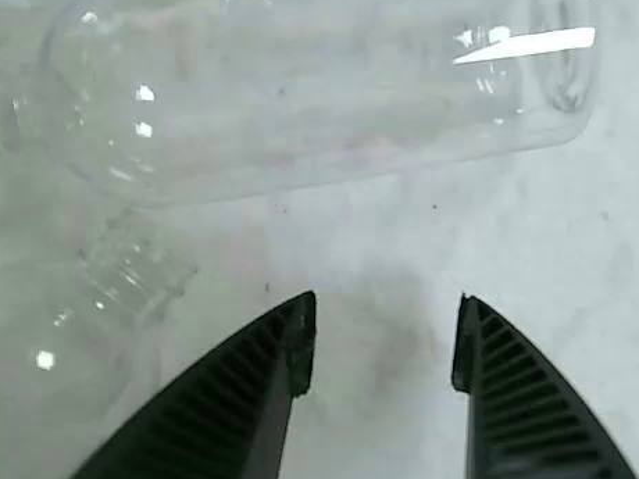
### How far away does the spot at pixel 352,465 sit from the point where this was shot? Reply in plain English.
The spot at pixel 352,465 lies at roughly 14.1 centimeters from the camera.

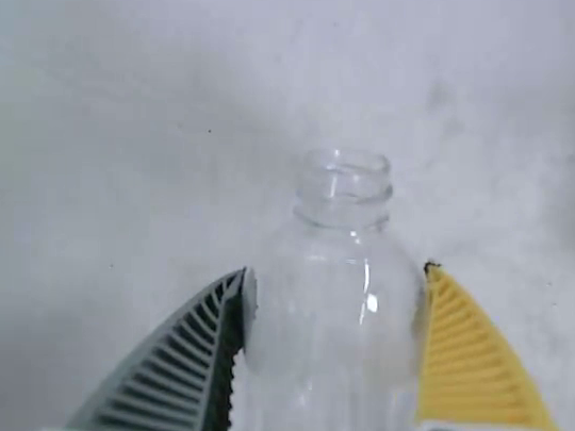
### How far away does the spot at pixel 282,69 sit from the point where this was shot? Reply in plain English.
The spot at pixel 282,69 lies at roughly 17.0 centimeters from the camera.

